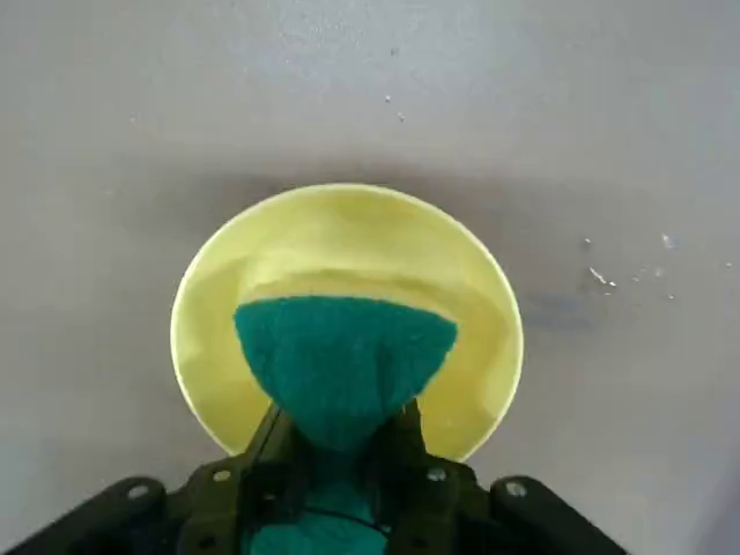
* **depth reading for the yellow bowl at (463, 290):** 6 inches
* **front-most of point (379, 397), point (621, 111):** point (379, 397)
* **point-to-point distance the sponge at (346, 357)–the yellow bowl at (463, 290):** 2 inches
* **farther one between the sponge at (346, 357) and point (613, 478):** point (613, 478)
